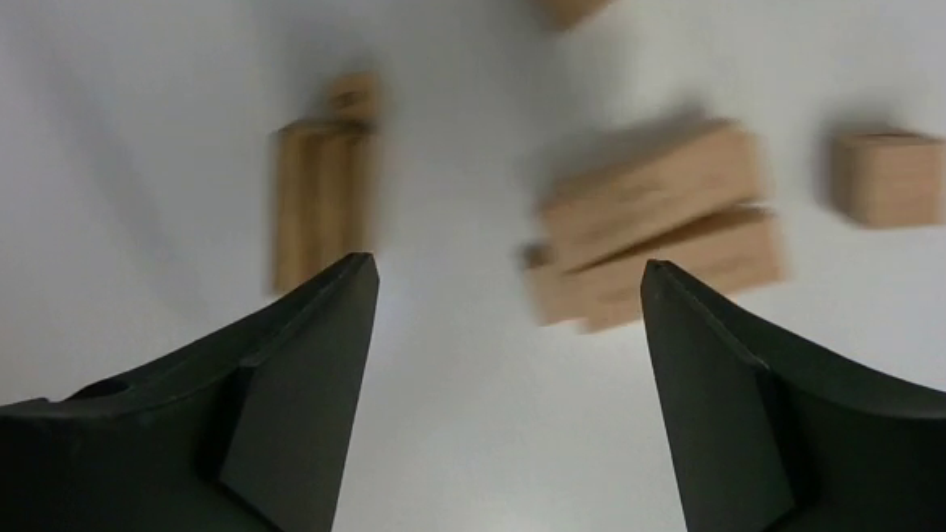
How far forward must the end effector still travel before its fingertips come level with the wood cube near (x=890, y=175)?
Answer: about 61 mm
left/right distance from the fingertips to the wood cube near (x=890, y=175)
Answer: right 132 mm
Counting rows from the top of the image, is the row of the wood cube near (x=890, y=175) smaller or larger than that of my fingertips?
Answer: smaller
